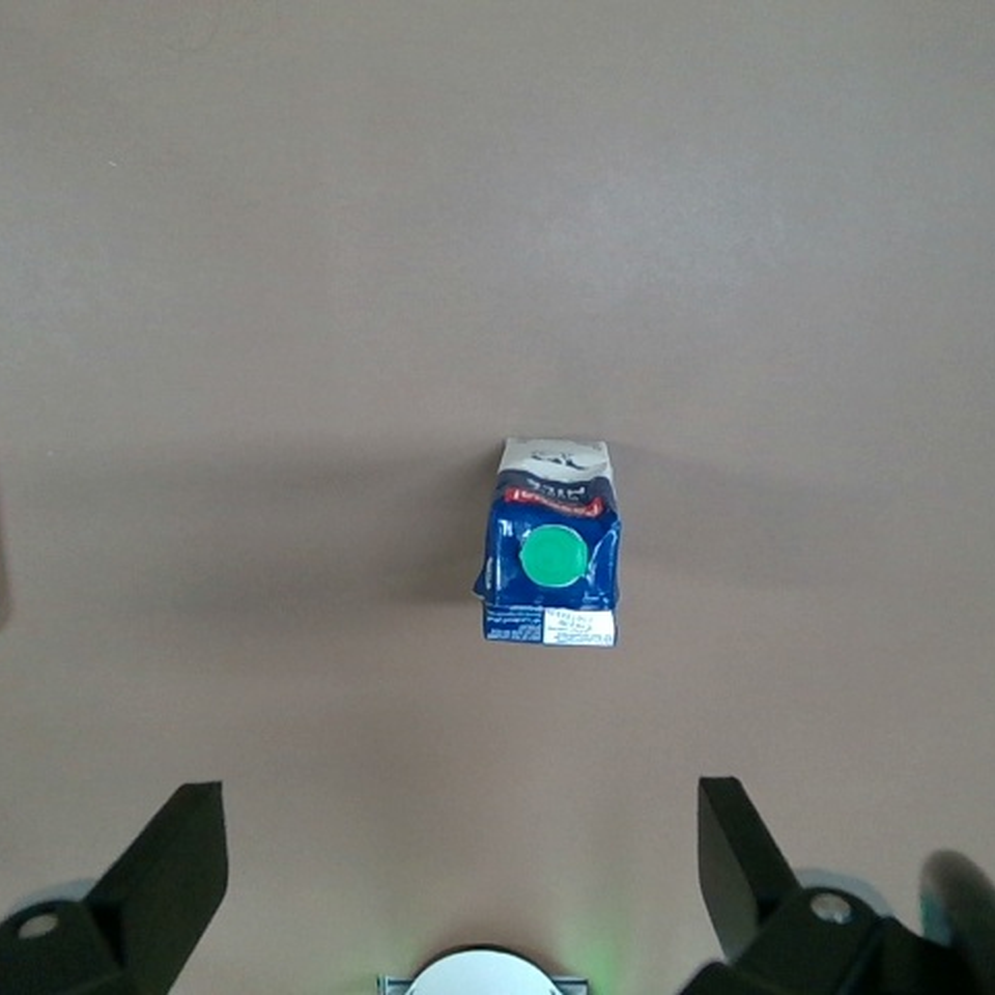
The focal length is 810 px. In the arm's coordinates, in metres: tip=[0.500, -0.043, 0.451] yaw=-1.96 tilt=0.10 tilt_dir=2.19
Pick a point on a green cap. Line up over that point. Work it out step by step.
Green cap: pixel (554, 554)
Going straight down, the gripper lands at: (515, 511)
Error right in the picture ≈ 0.021 m
Error up in the picture ≈ -0.019 m
Picture right, in the arm's axes = (cos(yaw), sin(yaw)) = (cos(-1.96), sin(-1.96)) = (-0.379, -0.925)
Picture up, in the arm's axes = (-sin(yaw), cos(yaw)) = (0.925, -0.379)
Move = error right * picture right + error up * picture up = 0.021 * (-0.379, -0.925) + (-0.019) * (0.925, -0.379) = (-0.026, -0.012) m
Target = tip + move = (0.500, -0.043) + (-0.026, -0.012) = (0.474, -0.055) m
Distance to move = sqrt((-0.026)^2 + (-0.012)^2) = 0.029 m
Lined up already (within 0.02 m)? 0.029 >= 0.02, so no
